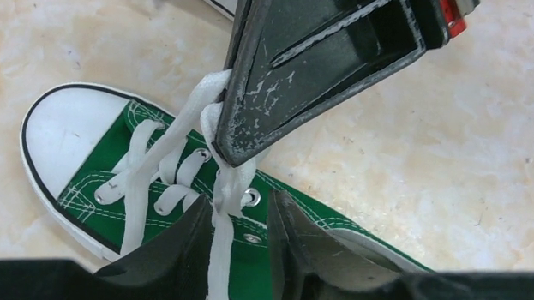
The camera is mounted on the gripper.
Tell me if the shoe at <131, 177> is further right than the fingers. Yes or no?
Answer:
no
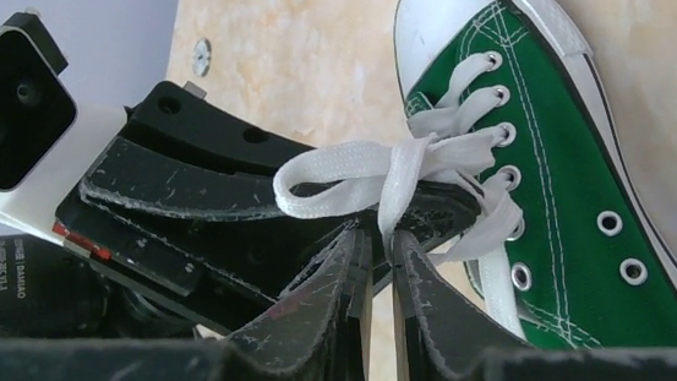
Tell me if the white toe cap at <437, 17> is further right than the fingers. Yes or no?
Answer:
yes
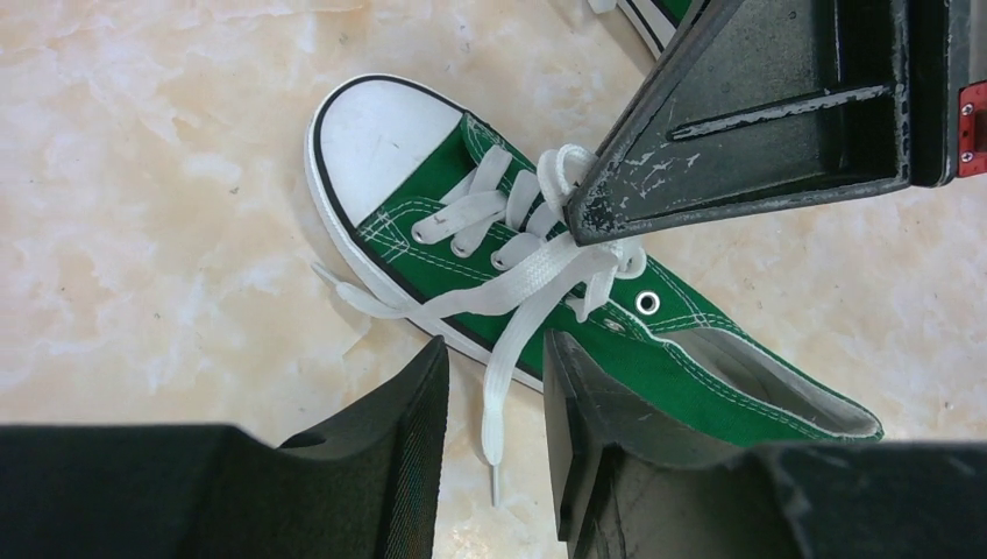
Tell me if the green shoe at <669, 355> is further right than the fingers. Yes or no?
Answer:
yes
